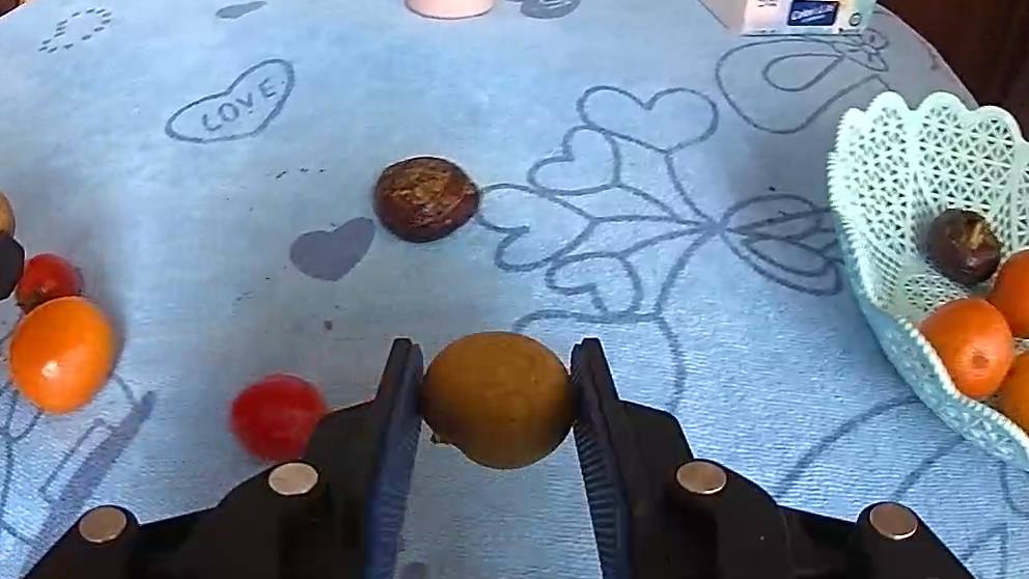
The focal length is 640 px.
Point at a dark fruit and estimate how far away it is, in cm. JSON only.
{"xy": [962, 243], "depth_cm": 22.6}
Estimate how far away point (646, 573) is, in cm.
6.4
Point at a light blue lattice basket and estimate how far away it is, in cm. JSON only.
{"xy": [898, 163], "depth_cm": 26.1}
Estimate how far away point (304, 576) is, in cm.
6.4
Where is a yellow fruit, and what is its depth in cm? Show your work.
Position in the image: (495, 397)
Edge pixels: (438, 355), (561, 439)
Size in the image = sqrt((561 - 438)**2 + (439 - 355)**2) = 149 px
Physical size ~ 2.7 cm
Distance = focal length * physical size / size in the image = 640 * 2.7 / 149 = 11.6 cm
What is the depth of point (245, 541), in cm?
6.4
